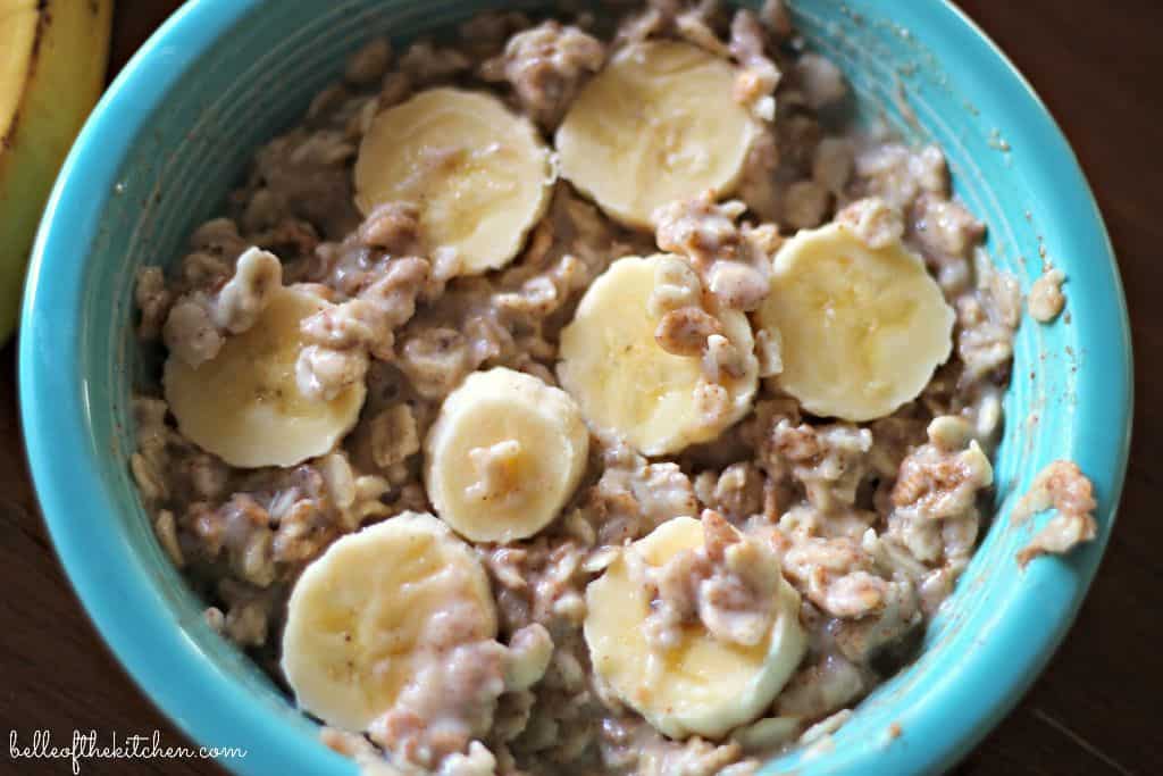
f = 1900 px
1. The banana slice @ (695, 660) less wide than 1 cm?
No.
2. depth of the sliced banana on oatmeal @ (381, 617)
25.5 cm.
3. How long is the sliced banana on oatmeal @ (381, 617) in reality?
3.0 cm.
